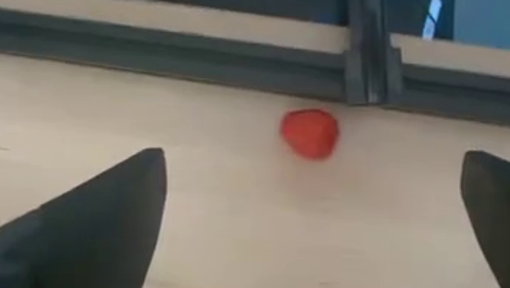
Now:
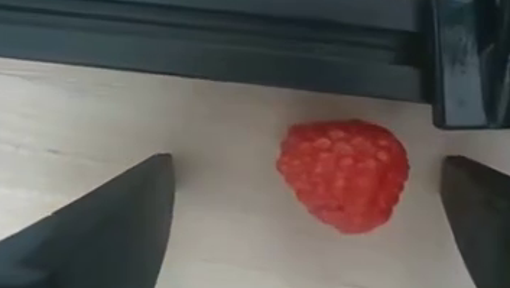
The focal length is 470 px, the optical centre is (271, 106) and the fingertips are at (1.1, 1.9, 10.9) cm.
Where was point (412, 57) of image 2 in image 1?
[338, 79]
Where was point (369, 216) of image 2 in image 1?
[319, 150]
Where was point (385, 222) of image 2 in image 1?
[328, 156]
